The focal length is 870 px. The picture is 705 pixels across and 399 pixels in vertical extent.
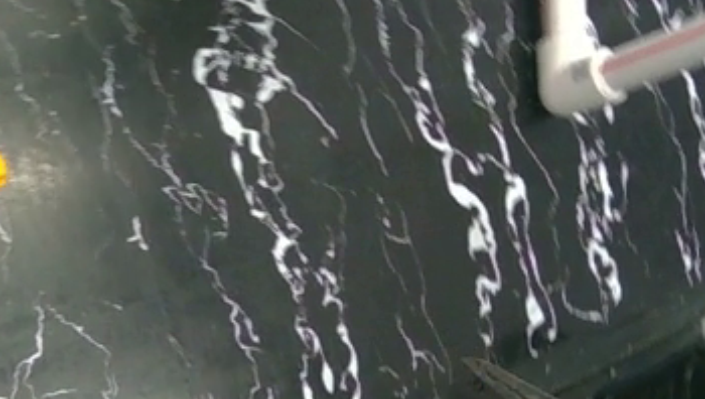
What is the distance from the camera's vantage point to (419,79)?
1.767 ft

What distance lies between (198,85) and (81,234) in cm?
10.2

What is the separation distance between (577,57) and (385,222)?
0.179 m

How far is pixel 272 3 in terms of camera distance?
480 millimetres

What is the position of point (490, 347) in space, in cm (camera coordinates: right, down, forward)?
(7.9, 8.8, 53.2)

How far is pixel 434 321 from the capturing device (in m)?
0.508

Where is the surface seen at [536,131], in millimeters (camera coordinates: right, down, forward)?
(115, -42, 595)

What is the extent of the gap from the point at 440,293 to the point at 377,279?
4.6 cm

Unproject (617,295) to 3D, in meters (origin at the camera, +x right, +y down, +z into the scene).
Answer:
(0.173, 0.065, 0.615)

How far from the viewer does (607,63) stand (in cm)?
56.9

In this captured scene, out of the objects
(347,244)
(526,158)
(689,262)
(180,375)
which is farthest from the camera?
(689,262)

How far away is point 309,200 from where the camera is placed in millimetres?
469

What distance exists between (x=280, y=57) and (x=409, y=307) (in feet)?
0.510

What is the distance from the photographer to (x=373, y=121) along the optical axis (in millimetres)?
509

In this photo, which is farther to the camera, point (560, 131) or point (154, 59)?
point (560, 131)

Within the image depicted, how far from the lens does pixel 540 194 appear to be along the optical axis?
586 millimetres

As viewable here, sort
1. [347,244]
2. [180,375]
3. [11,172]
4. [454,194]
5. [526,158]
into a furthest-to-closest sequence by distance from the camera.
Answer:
[526,158]
[454,194]
[347,244]
[180,375]
[11,172]

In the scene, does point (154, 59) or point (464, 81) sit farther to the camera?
point (464, 81)

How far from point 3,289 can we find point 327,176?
0.190m

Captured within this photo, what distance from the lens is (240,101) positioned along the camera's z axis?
0.454 m

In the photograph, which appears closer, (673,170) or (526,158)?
(526,158)

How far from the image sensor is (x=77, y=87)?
15.66 inches

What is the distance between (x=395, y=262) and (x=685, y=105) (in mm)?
320
